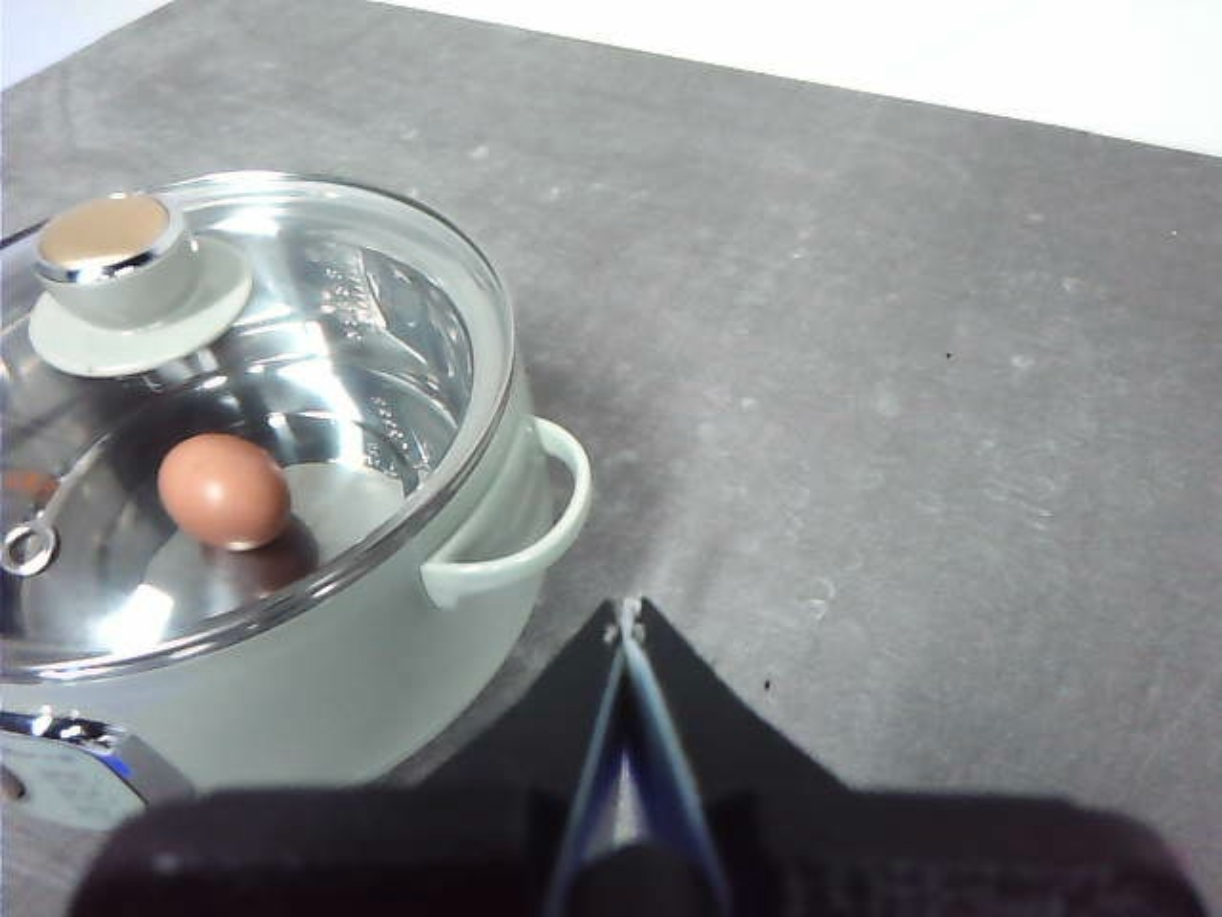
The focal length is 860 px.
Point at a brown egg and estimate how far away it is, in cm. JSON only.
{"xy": [222, 488], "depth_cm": 34.0}
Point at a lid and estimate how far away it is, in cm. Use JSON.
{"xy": [316, 319], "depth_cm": 39.3}
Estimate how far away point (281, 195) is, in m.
0.368
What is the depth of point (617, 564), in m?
0.411
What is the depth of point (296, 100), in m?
0.712
